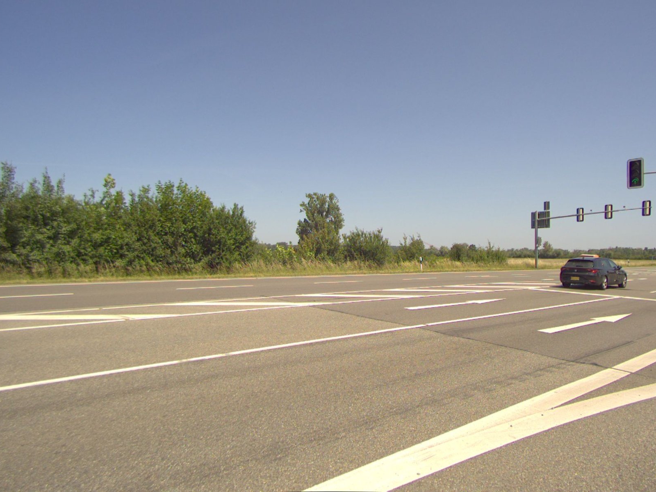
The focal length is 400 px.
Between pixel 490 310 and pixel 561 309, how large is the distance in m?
2.17

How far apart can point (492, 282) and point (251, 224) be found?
45.0 ft

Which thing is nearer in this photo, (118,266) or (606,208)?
(118,266)

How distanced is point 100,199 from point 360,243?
56.4 ft

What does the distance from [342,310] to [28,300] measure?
777cm

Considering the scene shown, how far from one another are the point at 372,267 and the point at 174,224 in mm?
14109

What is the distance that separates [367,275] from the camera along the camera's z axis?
21657 mm

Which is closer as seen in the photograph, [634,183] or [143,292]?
[143,292]

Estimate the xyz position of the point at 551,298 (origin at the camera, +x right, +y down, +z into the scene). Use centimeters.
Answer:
(717, 162, 1284)

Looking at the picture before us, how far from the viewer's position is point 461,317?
8.68m

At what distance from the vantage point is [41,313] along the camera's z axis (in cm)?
828

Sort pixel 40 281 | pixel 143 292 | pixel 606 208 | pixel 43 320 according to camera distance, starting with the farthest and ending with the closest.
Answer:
pixel 606 208, pixel 40 281, pixel 143 292, pixel 43 320

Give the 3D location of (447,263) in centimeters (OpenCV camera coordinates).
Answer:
(1039, 145, 3478)

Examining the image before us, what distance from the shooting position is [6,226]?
56.5ft

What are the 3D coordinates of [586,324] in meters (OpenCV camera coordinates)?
(5.41, 1.57, 8.35)

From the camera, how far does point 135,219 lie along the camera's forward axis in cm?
2038

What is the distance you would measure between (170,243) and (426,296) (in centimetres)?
1355

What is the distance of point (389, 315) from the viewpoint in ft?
29.1

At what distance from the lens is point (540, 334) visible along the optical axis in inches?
287

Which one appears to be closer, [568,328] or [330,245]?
[568,328]

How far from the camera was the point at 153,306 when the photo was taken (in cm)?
946

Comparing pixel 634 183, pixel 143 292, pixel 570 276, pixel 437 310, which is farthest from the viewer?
pixel 634 183

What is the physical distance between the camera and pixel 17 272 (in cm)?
1664
